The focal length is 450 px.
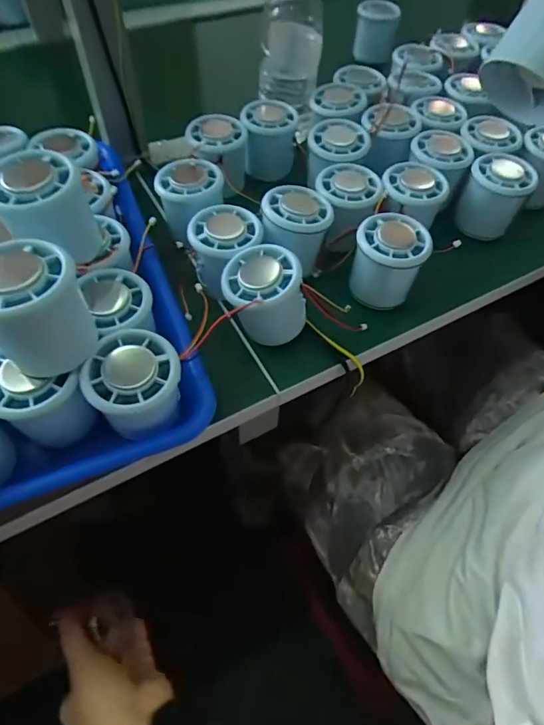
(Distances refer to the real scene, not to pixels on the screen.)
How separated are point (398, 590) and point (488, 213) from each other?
0.349 meters

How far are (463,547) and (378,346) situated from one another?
7.45 inches

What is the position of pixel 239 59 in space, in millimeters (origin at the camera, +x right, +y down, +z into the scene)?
(-60, -561, 826)

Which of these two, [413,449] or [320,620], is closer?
[413,449]

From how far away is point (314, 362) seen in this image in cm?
34.4

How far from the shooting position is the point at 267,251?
1.056 feet

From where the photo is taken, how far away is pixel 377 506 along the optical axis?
17.79 inches

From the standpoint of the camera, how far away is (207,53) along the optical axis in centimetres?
84.2

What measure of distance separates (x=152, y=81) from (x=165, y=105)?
0.170 ft

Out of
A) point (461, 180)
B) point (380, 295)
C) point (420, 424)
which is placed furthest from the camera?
point (420, 424)

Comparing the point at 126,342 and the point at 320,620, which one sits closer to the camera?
the point at 126,342

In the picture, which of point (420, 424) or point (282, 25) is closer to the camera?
point (282, 25)

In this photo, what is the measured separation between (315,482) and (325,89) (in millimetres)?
422

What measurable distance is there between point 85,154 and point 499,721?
20.36 inches

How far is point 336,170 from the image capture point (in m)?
0.390

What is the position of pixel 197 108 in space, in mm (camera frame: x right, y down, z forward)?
(-154, -528, 926)

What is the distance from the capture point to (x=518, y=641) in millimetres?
306

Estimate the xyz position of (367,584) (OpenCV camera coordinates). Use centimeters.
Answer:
(9.1, 21.2, 42.6)

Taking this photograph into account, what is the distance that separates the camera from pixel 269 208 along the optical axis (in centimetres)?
34.7

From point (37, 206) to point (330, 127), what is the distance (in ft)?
0.926

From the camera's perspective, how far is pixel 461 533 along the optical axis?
393mm

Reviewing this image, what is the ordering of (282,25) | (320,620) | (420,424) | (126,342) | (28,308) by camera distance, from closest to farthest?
(28,308) → (126,342) → (282,25) → (420,424) → (320,620)

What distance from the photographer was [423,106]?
17.80 inches
